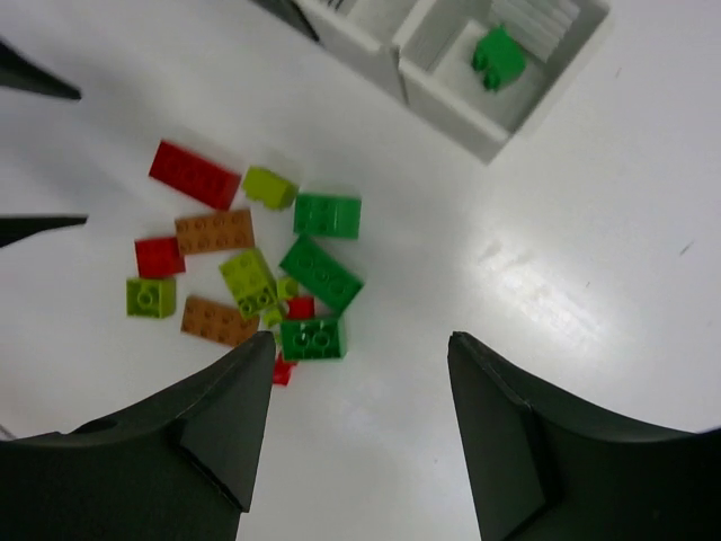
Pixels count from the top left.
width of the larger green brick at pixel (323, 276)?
about 0.030m
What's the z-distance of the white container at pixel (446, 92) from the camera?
about 0.227m
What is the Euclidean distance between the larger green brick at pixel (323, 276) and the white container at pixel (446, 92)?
about 0.170m
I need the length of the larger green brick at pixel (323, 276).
about 0.062m
